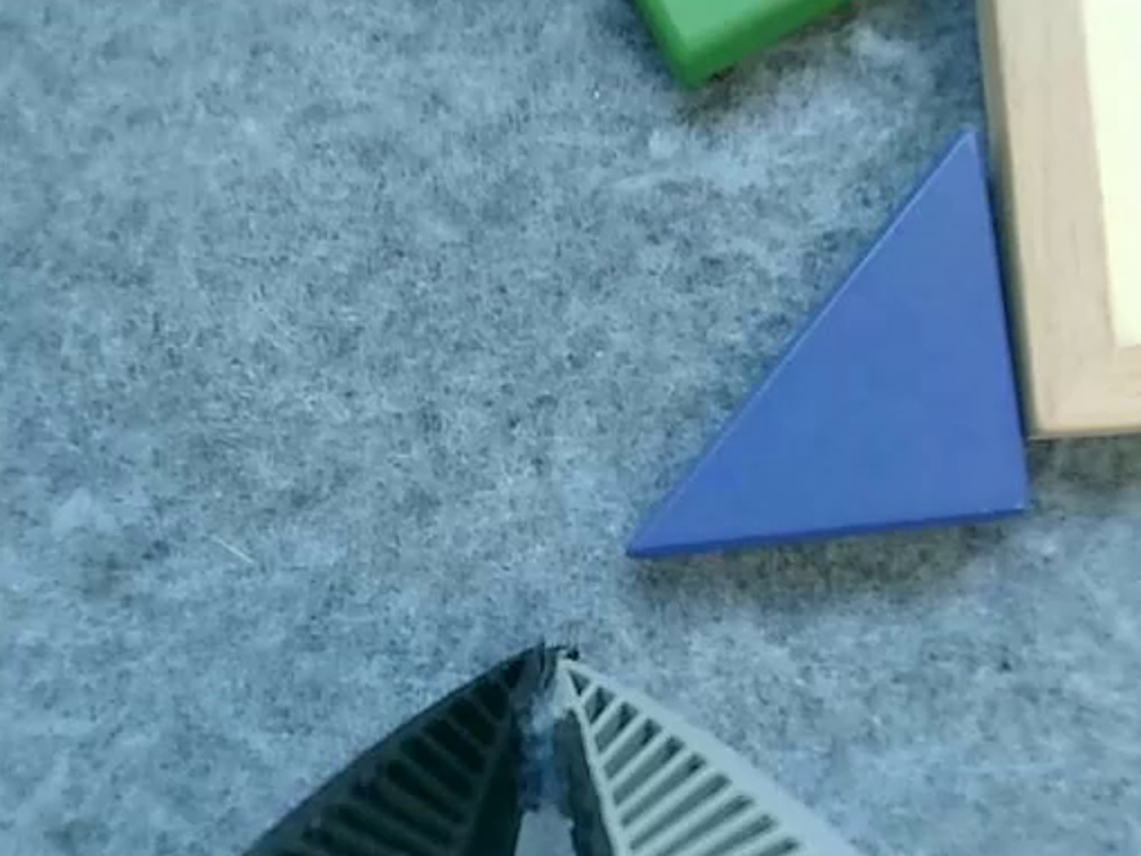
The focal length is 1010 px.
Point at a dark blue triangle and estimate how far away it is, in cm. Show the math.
Position in the image: (884, 424)
Endpoints: (796, 339), (1008, 512)
Span in pixels = sqrt((1008 - 796)^2 + (512 - 339)^2) = 274 px
Real span: about 3.2 cm
Distance = focal length * real span / span in pixels = 1010 * 3.2 / 274 = 11.8 cm
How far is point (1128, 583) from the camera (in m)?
0.122
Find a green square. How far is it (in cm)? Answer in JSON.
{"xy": [704, 28], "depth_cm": 12.5}
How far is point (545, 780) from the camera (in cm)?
12.2
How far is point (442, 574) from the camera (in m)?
0.135
